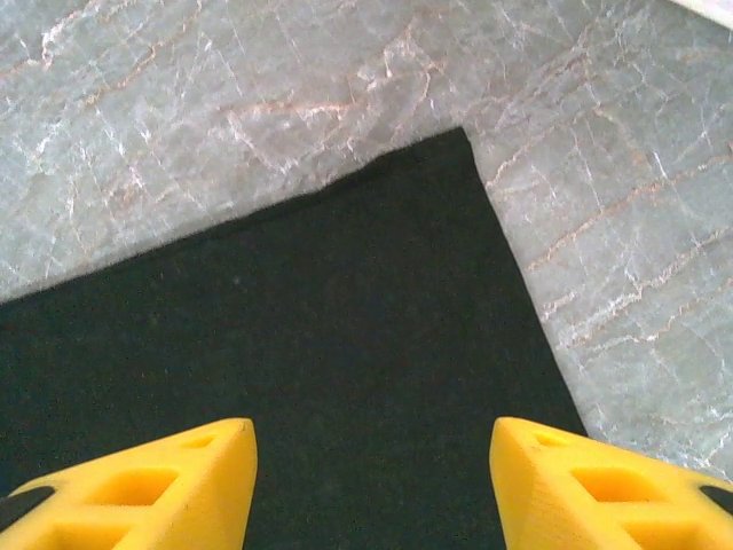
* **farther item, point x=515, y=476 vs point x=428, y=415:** point x=428, y=415
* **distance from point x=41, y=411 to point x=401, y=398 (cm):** 15.3
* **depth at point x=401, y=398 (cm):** 17.5
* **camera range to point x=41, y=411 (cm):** 18.9
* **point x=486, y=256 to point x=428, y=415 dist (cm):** 6.5
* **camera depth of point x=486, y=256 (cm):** 16.9
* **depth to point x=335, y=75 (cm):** 17.2
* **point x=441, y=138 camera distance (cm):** 16.9
